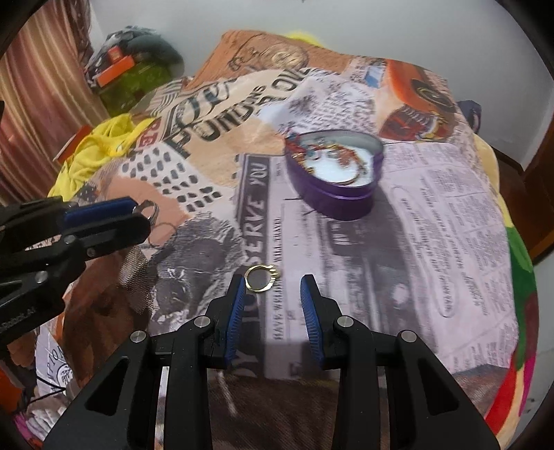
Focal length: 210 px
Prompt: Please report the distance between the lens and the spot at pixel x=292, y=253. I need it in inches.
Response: Close to 6.1 in.

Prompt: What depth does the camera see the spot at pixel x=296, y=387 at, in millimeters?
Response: Estimated at 95 mm.

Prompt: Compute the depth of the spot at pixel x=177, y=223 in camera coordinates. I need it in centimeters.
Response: Maybe 14.6 cm.

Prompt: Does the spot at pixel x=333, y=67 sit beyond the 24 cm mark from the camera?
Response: yes

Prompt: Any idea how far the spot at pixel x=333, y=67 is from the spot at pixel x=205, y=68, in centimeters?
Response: 36.9 cm

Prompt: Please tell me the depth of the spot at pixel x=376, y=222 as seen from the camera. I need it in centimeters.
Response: 16.1 cm or so.

